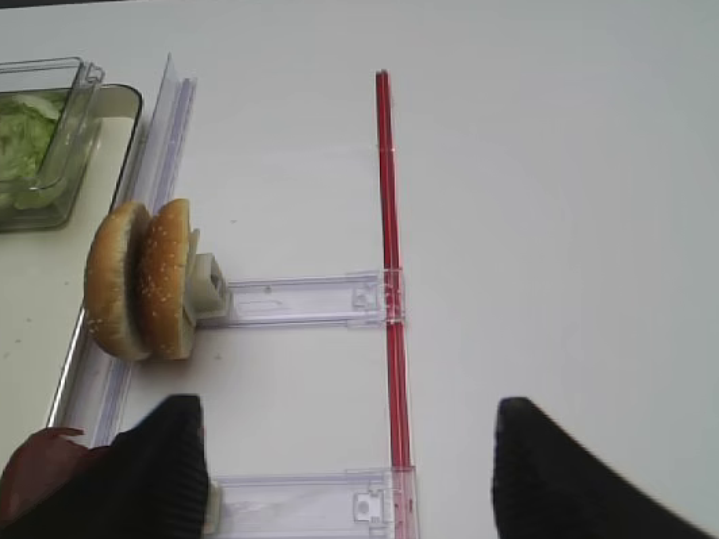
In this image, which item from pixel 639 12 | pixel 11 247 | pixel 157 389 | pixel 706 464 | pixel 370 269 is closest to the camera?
pixel 706 464

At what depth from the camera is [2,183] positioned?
42.4 centimetres

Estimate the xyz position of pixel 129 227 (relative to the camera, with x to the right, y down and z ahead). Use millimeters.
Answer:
(-120, -22, 343)

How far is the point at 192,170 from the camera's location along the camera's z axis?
1.620ft

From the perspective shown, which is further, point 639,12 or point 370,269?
point 639,12

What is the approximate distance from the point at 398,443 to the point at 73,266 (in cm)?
24.9

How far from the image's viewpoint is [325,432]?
1.188ft

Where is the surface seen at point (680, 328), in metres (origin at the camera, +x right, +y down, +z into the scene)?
(0.186, 0.035, 0.389)

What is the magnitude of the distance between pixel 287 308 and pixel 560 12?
1.244 feet

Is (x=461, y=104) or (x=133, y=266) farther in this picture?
(x=461, y=104)

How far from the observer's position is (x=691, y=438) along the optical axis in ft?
1.148

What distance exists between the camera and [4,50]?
23.74 inches

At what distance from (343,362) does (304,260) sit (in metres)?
0.082

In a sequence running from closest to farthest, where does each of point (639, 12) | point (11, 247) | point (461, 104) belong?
point (11, 247)
point (461, 104)
point (639, 12)

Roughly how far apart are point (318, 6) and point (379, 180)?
237 millimetres

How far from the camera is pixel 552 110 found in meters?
0.510

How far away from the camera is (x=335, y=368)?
0.386m

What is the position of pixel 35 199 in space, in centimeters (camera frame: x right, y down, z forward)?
(-21.6, -4.7, 44.1)

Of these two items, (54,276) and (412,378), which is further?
(54,276)

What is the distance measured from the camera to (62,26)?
2.042 ft

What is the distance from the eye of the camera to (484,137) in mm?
497

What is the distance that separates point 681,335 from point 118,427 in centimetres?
32.6

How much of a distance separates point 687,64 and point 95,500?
572 millimetres
